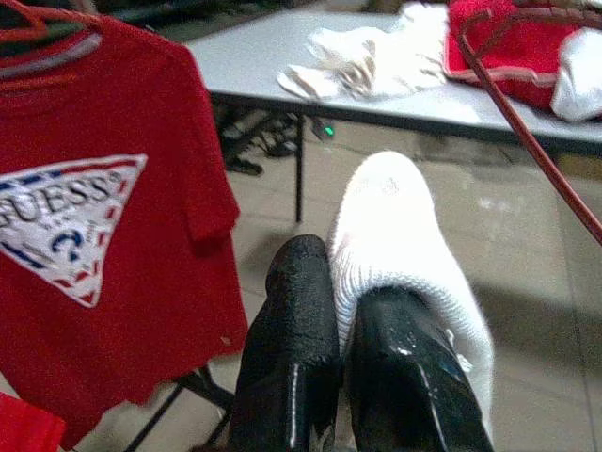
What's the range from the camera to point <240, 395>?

About 6.1 cm

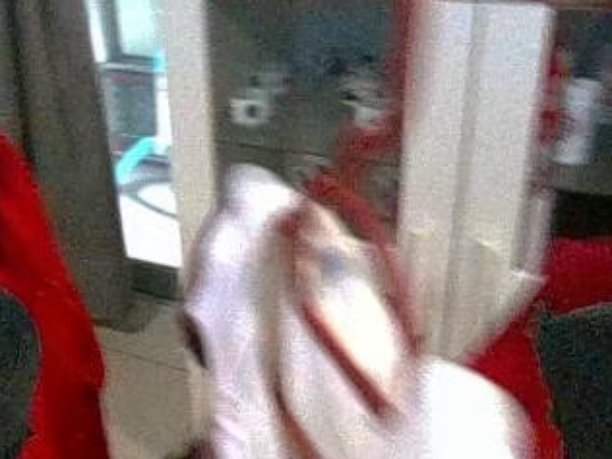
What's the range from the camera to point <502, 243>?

About 90.4 cm

